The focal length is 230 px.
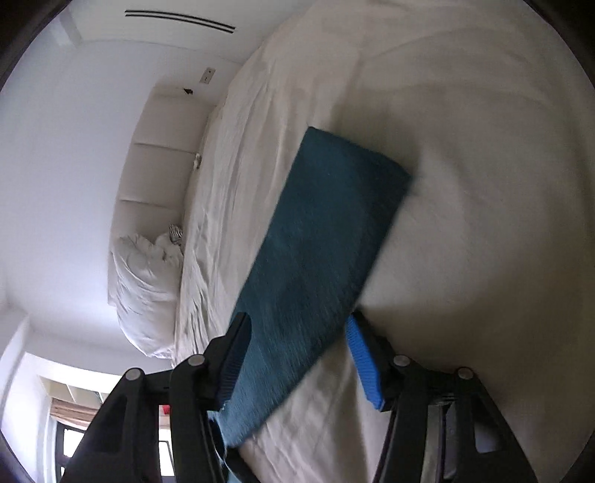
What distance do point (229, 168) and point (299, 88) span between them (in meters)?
0.235

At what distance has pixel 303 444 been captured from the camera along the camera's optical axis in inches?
4.56

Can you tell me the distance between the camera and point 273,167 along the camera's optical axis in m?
0.216

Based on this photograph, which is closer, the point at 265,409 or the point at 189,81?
the point at 265,409

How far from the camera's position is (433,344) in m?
0.075

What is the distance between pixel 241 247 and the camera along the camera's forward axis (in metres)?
0.250

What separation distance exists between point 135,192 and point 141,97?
34.05 inches

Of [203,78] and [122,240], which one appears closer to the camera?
[122,240]

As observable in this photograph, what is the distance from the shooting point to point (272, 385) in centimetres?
16.0

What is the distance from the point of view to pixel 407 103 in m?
0.096

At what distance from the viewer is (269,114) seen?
246mm

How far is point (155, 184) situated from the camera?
55.09 inches

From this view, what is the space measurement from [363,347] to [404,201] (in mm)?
69

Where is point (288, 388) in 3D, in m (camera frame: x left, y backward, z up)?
(0.007, -0.146, -0.094)

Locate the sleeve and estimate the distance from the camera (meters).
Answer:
[327,238], 0.137 meters

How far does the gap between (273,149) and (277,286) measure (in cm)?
14.4

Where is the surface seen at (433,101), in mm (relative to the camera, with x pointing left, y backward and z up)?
(-70, -82, 81)

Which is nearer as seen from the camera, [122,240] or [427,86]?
[427,86]
